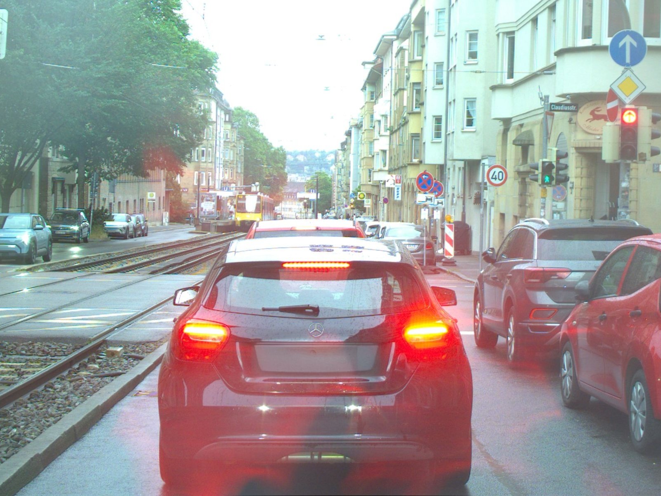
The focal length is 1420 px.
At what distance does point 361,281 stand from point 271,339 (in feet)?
1.91

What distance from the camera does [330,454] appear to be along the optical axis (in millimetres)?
7495

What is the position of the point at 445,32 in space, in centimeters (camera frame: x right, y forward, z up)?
(592, 7265, 1099)

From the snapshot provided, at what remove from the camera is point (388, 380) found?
7.43 metres

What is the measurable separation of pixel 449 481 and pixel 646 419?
2436 mm

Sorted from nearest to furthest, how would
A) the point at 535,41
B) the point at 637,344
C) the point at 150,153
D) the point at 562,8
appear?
the point at 637,344 < the point at 562,8 < the point at 535,41 < the point at 150,153

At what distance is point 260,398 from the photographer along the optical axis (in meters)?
7.60

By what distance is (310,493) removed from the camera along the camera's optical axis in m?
7.49

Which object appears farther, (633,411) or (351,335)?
(633,411)

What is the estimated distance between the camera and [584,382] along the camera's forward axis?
1155 cm

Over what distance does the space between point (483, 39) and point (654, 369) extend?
49.2 meters

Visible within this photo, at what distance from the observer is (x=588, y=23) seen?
34895 millimetres

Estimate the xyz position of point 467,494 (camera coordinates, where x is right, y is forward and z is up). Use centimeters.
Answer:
(76, 784, -136)

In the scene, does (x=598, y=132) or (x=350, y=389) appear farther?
(x=598, y=132)

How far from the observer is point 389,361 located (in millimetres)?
7566

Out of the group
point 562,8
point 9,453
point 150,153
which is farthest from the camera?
point 150,153

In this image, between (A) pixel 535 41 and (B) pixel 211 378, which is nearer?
(B) pixel 211 378

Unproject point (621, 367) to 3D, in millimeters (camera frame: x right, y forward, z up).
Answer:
(2070, 10074, -845)

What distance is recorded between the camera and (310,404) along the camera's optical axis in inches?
297

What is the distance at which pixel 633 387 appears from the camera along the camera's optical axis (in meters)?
9.68

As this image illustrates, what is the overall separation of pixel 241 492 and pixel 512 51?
42.7 meters

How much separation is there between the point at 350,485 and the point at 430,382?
792 millimetres

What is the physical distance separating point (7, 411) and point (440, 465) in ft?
16.2
